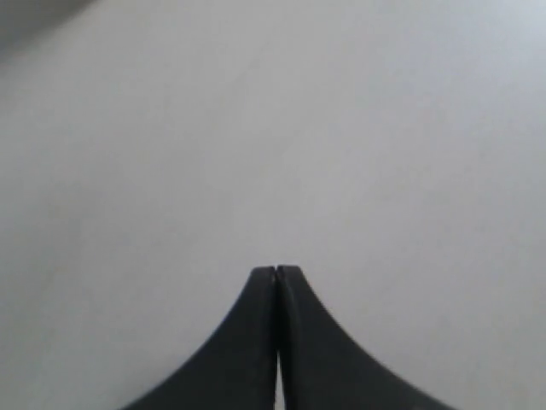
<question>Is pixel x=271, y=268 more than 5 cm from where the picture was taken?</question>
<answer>yes</answer>
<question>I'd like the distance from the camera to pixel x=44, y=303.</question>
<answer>15.2 cm</answer>
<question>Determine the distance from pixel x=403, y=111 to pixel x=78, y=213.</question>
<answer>13.1 cm</answer>
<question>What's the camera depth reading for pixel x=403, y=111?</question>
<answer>16.6 cm</answer>
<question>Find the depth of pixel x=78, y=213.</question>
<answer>16.0 cm</answer>
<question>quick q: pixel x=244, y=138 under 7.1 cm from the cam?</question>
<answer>no</answer>
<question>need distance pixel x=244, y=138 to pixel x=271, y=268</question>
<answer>6.6 cm</answer>
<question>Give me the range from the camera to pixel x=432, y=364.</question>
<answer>14.3 cm</answer>
